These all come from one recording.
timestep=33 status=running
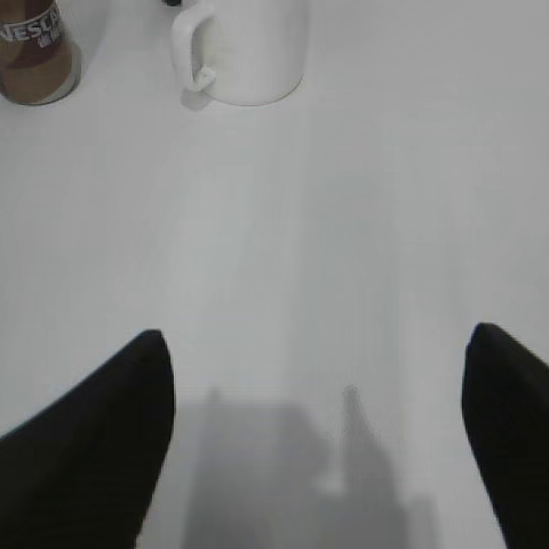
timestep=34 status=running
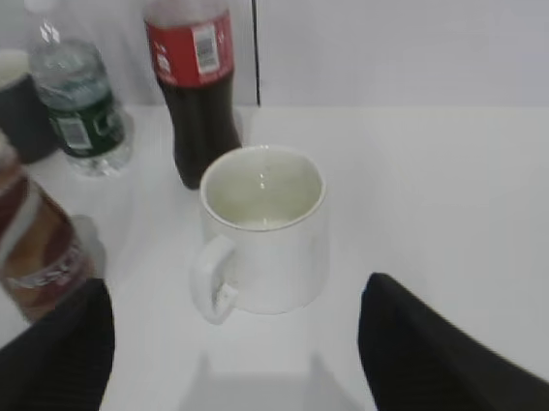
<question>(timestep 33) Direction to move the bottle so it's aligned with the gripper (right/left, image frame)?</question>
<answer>Right</answer>
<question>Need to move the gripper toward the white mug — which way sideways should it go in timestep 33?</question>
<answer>Left</answer>
